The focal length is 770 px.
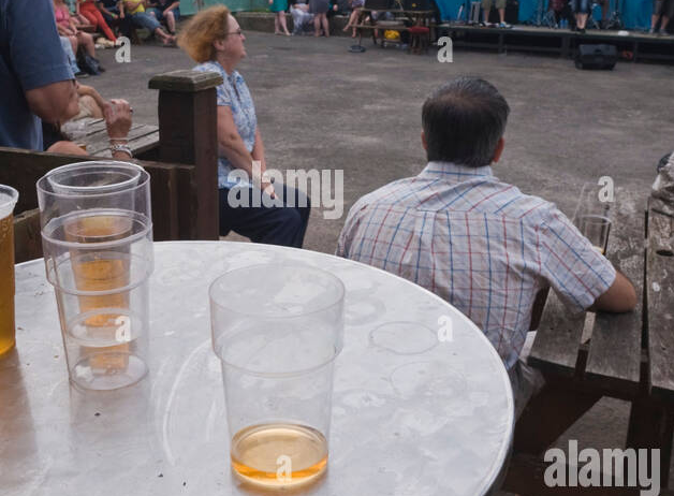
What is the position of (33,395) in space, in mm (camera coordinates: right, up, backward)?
(-429, -208, -1064)

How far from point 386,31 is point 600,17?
4.66 metres

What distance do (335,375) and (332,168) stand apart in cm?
563

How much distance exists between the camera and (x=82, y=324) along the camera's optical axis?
112 cm

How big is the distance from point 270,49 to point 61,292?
1519 cm

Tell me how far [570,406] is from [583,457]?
24 cm

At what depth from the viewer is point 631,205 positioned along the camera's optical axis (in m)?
3.47

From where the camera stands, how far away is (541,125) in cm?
892

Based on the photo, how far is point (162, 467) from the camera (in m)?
0.93

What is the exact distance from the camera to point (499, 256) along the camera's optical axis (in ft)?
7.04

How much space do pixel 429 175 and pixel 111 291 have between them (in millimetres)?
1384

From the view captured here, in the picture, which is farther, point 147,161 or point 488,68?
point 488,68

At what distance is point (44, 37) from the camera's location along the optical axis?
2.22 m

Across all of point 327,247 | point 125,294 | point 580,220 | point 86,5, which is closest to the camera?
point 125,294

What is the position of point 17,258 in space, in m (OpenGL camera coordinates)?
(-0.72, -0.02, -1.69)

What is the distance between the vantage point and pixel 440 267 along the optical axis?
217cm

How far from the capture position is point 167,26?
17.0 metres

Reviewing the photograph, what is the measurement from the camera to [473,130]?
2.23 meters

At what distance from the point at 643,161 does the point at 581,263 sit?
5.66 m

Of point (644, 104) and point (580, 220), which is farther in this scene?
point (644, 104)

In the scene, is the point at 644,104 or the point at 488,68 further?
the point at 488,68

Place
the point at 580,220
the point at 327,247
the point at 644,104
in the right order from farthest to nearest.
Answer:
the point at 644,104, the point at 327,247, the point at 580,220

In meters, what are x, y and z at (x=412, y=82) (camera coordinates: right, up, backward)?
(1.14, 2.56, -11.94)
